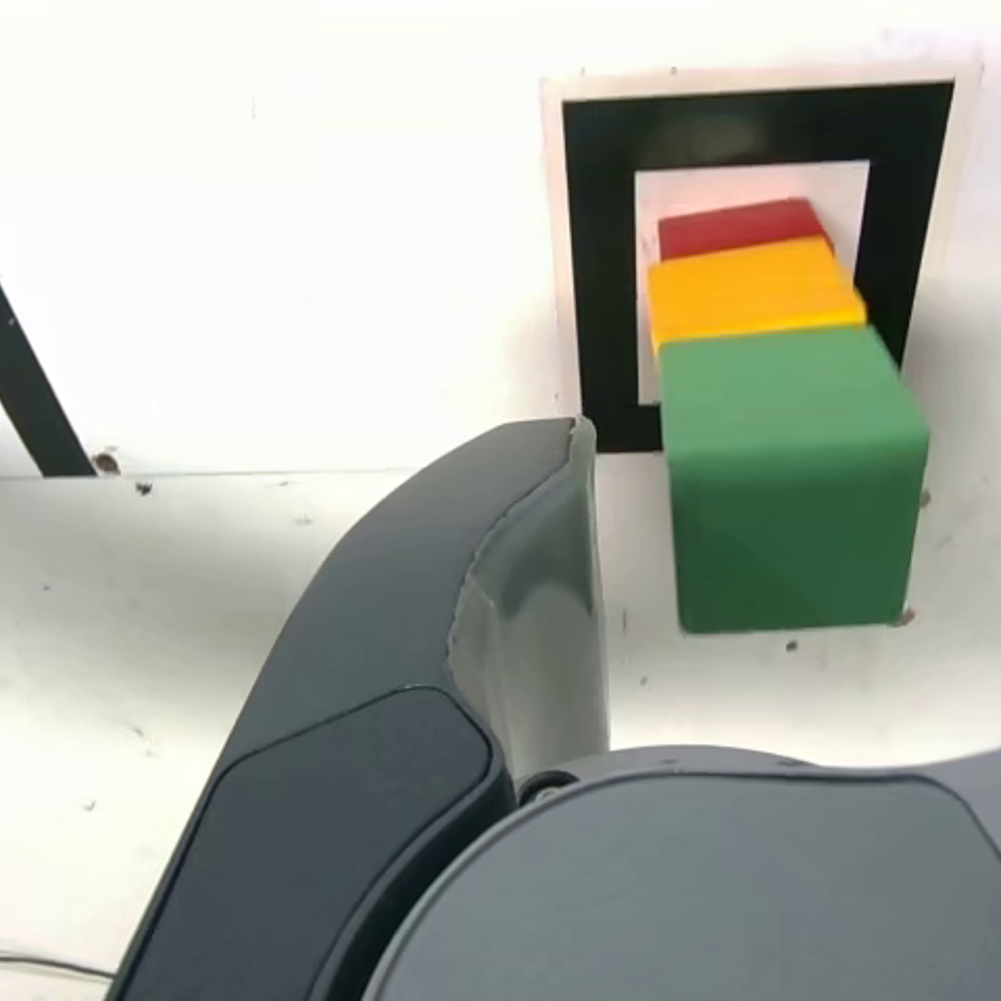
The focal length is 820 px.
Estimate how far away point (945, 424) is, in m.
0.255
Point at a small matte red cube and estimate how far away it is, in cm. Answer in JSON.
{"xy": [737, 228], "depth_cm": 21.3}
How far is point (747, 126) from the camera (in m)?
0.206
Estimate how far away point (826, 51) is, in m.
0.195
